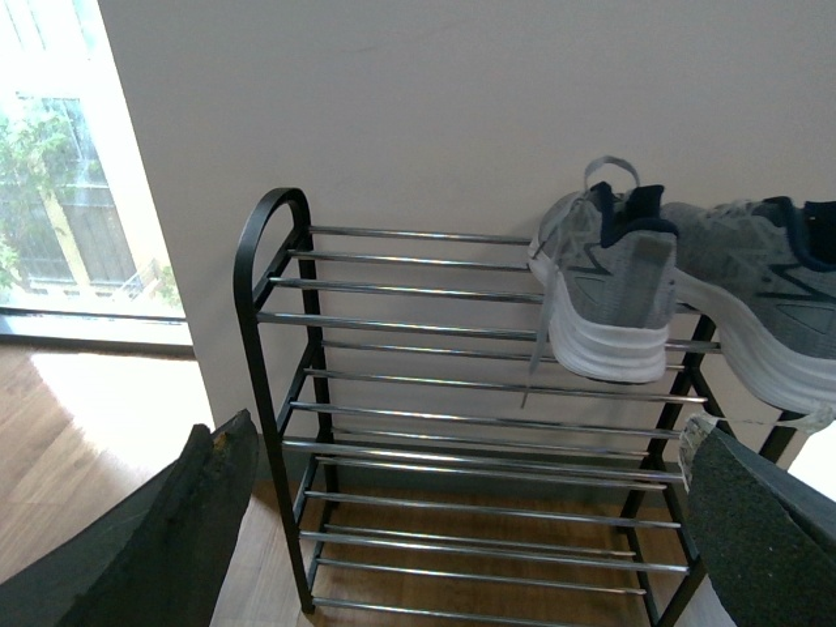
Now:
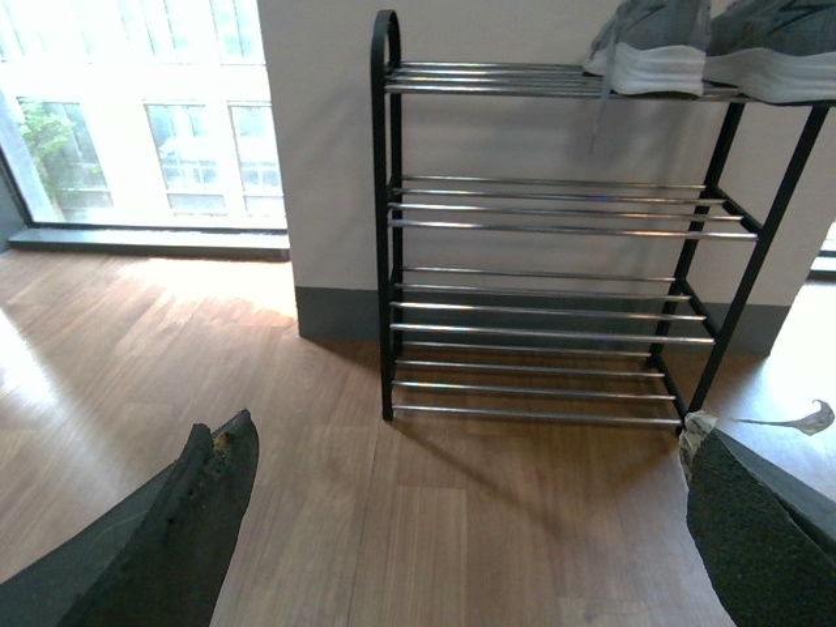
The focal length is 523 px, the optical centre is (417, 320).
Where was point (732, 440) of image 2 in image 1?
on the gripper
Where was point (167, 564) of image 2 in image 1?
on the gripper
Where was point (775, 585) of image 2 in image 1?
on the gripper
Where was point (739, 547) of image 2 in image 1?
on the gripper
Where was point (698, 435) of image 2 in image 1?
on the gripper
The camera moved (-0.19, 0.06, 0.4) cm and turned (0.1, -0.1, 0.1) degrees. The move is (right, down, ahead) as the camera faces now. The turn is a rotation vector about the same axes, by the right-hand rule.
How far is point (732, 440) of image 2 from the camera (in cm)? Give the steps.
In image 1: it moves with the camera, so can't triangulate
Depth by eye ≈ 9.0 cm
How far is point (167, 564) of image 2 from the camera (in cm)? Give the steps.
In image 1: it moves with the camera, so can't triangulate
Depth by eye ≈ 7.0 cm
